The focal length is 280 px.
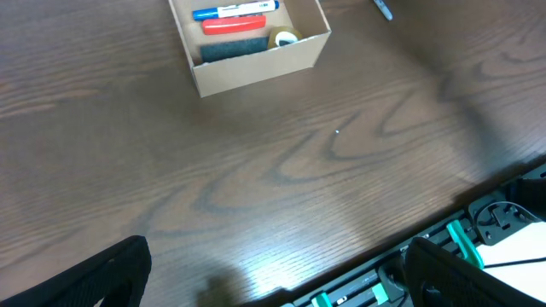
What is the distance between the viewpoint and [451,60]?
505mm

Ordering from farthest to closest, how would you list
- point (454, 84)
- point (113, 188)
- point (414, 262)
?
point (454, 84), point (113, 188), point (414, 262)

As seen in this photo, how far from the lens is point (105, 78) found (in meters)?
0.418

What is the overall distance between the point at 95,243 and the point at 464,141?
60.0 centimetres

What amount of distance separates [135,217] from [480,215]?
0.518 metres

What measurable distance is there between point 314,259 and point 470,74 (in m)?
0.438

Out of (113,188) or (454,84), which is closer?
(113,188)

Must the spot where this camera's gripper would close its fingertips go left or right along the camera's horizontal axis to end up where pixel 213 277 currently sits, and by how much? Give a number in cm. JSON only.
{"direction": "left", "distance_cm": 8.4}

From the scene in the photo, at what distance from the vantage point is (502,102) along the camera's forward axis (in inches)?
19.75

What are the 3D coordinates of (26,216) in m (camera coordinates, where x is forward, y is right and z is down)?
(0.370, -0.335, 0.084)

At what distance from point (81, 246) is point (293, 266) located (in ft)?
0.957

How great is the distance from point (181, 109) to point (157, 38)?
126 millimetres

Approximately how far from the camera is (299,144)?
1.434ft

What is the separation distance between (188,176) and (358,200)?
0.860 feet

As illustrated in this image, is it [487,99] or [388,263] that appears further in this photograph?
[487,99]

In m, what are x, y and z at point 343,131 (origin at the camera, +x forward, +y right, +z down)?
(0.451, 0.111, -0.036)

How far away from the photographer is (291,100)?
45.0 centimetres

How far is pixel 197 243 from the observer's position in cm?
39.0

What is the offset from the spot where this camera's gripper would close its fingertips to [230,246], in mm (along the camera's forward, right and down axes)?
(300, -62, 98)

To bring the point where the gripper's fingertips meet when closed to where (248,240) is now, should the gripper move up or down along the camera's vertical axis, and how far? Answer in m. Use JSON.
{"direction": "down", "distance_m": 0.092}

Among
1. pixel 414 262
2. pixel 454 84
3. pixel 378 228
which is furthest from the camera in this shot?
pixel 454 84

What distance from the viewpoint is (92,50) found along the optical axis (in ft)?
1.389

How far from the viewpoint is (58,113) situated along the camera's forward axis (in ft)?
1.311

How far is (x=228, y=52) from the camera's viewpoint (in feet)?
1.373

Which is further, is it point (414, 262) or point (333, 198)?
point (333, 198)

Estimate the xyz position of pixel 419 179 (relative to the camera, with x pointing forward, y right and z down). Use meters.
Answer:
(0.452, 0.237, 0.042)

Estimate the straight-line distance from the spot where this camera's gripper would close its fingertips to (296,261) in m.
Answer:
0.332
